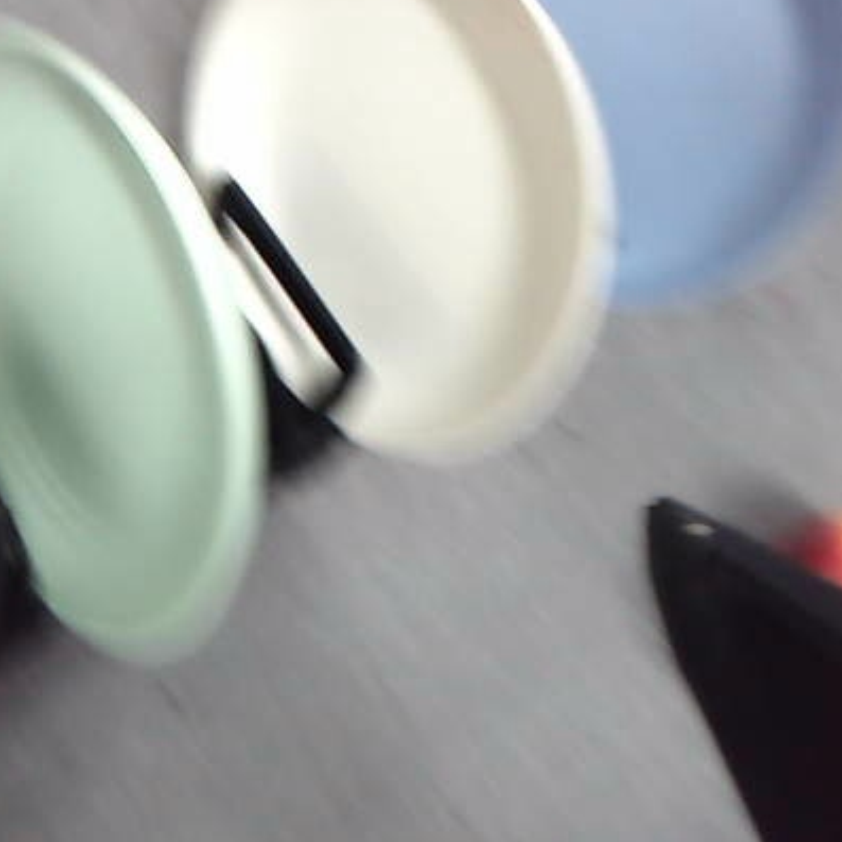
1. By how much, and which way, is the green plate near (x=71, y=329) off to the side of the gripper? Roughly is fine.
Left by 9 cm
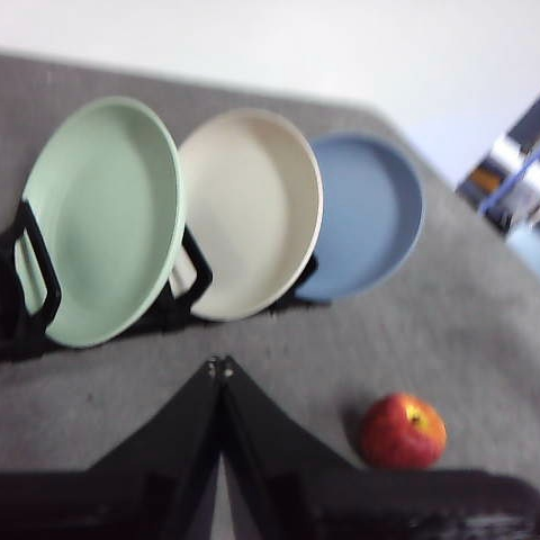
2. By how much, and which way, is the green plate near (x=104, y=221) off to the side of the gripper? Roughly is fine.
Left by 10 cm
